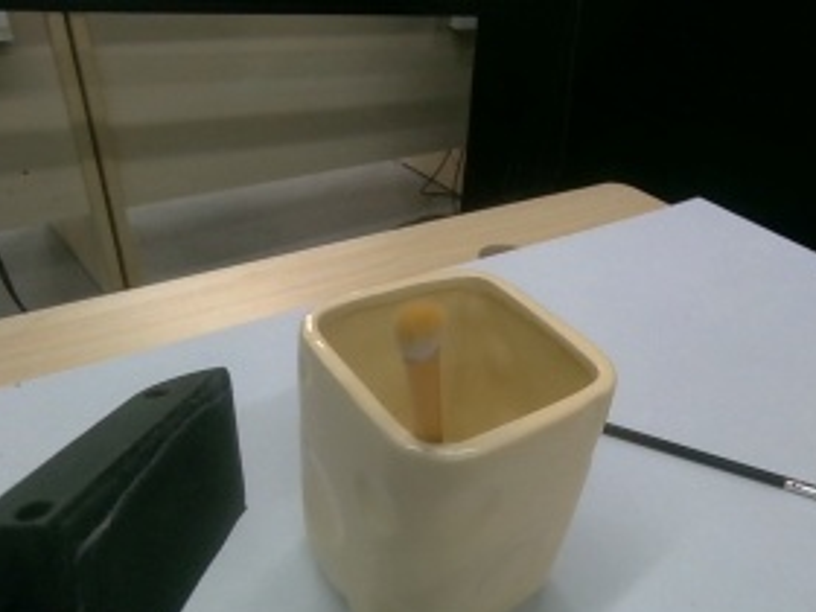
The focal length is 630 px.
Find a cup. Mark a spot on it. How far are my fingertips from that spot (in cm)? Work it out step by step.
Where the fingertips would meet: at (523, 391), depth ≈ 11.4 cm
Cup: at (450, 467), depth ≈ 16.2 cm
Ahead = object depth − fingertip depth = 16.2 − 11.4 = 4.8 cm
Right of the fingertips ≈ -1.5 cm
Down from the fingertips ≈ 2.3 cm
Straight-line distance = √(ahead² + right² + down²) = √(4.8² + (-1.5)² + 2.3²) = 5.5 cm
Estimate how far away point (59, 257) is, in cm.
150.7
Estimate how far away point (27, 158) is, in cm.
114.5
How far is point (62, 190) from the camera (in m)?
1.21
